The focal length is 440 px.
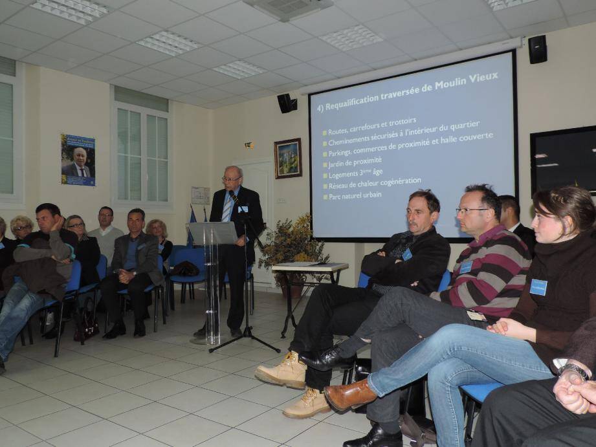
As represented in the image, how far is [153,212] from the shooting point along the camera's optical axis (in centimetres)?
689

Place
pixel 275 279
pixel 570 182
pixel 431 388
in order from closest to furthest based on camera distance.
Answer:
pixel 431 388, pixel 570 182, pixel 275 279

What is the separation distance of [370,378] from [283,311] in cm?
357

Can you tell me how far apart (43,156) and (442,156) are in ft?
16.3

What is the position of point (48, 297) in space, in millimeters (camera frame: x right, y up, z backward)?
(-2041, -604, -3564)

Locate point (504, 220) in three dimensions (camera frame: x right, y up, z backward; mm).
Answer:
(1538, 19, -3242)

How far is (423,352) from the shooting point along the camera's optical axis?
64.9 inches

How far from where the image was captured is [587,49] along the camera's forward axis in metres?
4.49

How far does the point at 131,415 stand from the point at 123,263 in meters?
2.45

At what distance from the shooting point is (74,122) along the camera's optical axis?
5.90m

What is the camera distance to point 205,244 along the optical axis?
3.69m

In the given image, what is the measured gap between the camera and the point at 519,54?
487cm

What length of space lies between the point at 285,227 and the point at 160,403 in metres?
3.99

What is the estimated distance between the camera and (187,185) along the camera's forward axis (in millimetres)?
7426

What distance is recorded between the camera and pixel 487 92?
4.68 m

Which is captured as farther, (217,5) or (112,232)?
(112,232)

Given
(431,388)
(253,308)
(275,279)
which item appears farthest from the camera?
(275,279)

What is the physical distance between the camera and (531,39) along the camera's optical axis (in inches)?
183

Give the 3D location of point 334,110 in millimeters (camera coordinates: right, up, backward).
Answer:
(490, 1504, -5777)

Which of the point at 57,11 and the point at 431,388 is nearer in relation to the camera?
the point at 431,388

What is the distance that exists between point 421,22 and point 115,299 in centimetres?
416

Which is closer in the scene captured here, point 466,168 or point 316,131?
point 466,168

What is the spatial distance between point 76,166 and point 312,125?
10.7ft
